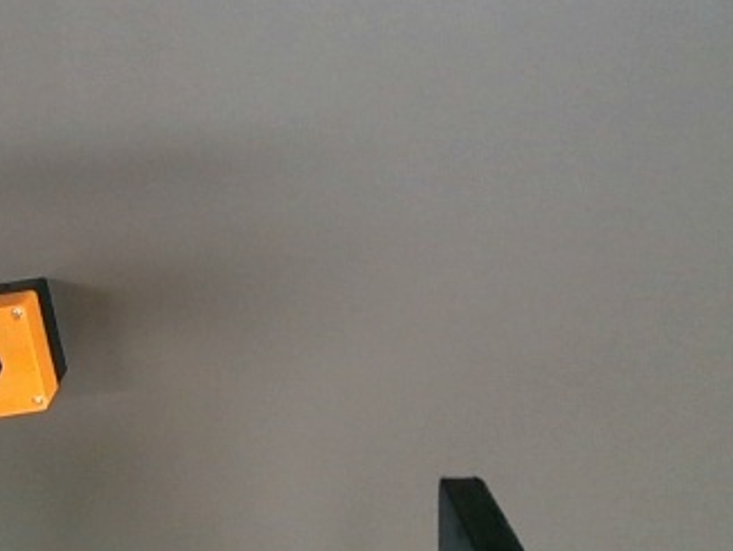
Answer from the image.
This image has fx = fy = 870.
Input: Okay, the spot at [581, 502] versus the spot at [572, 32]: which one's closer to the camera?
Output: The spot at [572, 32]
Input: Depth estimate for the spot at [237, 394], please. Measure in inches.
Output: Approximately 26.5 inches
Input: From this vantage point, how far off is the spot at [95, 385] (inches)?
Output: Approximately 25.9 inches
